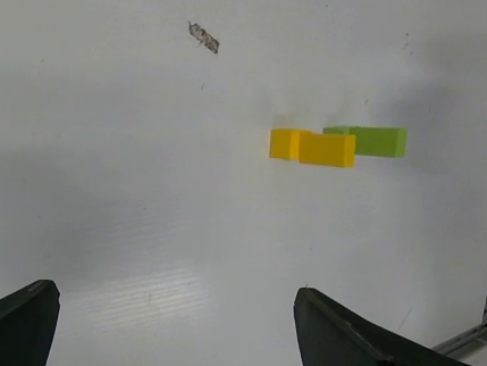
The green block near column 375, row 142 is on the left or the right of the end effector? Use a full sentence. Relative to the gripper, the green block near column 375, row 142 is on the right.
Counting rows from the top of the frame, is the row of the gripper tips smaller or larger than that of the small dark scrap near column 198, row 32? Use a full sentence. The row number is larger for the gripper tips.
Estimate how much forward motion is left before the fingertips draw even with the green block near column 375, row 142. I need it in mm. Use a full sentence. The approach-axis offset between the TCP and the green block near column 375, row 142 is 239 mm.
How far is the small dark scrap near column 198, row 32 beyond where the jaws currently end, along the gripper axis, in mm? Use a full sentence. The approach-axis offset between the TCP and the small dark scrap near column 198, row 32 is 253 mm.
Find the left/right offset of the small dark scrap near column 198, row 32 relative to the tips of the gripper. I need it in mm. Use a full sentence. The left/right gap between the gripper fingers and the small dark scrap near column 198, row 32 measures 8 mm to the right.
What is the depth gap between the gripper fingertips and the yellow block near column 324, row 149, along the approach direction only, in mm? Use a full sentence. The forward offset of the yellow block near column 324, row 149 from the gripper's fingertips along the gripper's axis is 206 mm.
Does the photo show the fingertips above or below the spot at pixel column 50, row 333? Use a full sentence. The fingertips appear above the spot at pixel column 50, row 333 in the photo.
